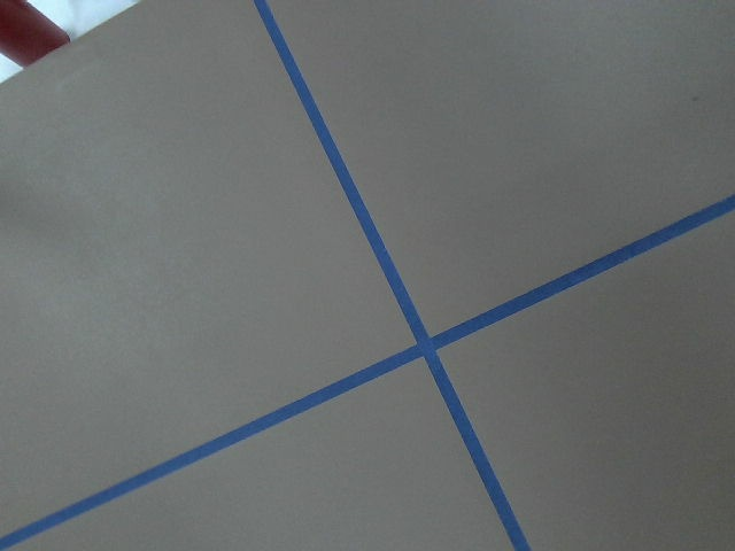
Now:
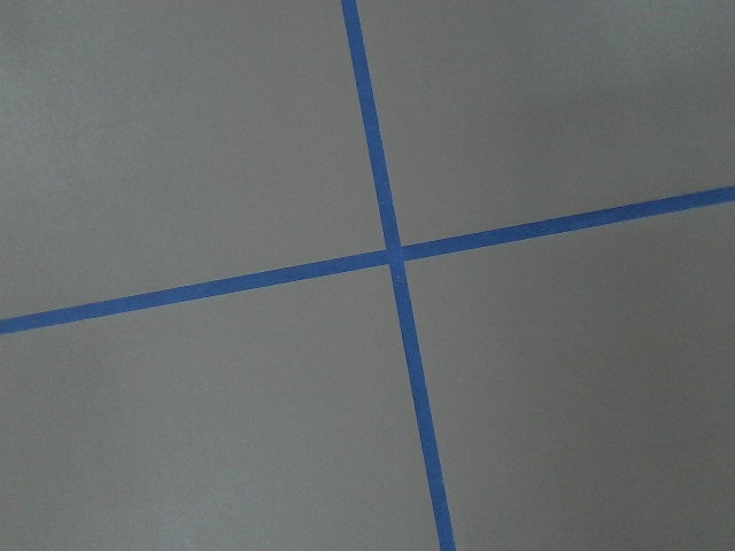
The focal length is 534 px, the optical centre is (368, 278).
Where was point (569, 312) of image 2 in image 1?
[595, 358]
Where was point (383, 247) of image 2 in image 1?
[414, 342]
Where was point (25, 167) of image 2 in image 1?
[107, 353]
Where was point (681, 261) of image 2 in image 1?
[683, 285]
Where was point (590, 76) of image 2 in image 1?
[548, 152]
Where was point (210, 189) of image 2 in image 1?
[258, 333]
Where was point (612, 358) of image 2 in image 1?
[650, 390]
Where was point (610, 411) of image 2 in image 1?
[665, 440]
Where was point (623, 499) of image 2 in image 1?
[706, 524]
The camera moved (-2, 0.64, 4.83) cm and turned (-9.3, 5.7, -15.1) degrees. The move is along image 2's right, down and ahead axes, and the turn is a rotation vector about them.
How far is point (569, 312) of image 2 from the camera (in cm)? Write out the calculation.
Same point in image 1: (595, 358)
Lens distortion: small
Without the rotation = (595, 358) rotated by (9.3, -5.7, 15.1) degrees = (516, 317)
Disparity in x = 516 - 569 = -53 px
Pixels from centre = 516 - 368 = 148 px
Depth = (focal length · move right - pixels from centre · move ahead) / disparity = (534 · (-2) - 148 · 4.83) / (-53) = (-1068 - 714.84) / (-53) = -1782.84 / (-53) = 33.6 cm
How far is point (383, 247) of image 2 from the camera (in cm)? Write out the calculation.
Same point in image 1: (414, 342)
Lens distortion: small
Without the rotation = (414, 342) rotated by (9.3, -5.7, 15.1) degrees = (354, 259)
Disparity in x = 354 - 383 = -29 px
Pixels from centre = 354 - 368 = -14 px
Depth = (focal length · move right - pixels from centre · move ahead) / disparity = (534 · (-2) - (-14) · 4.83) / (-29) = (-1068 - (-67.62)) / (-29) = -1000.38 / (-29) = 34.5 cm
